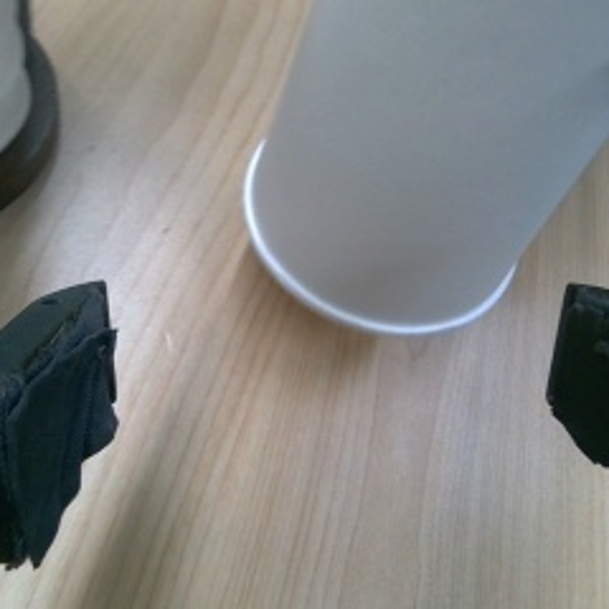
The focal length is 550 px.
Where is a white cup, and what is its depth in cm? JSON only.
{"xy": [458, 100], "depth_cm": 10.6}
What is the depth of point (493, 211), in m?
0.124
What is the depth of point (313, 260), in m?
0.149
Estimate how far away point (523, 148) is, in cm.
11.1
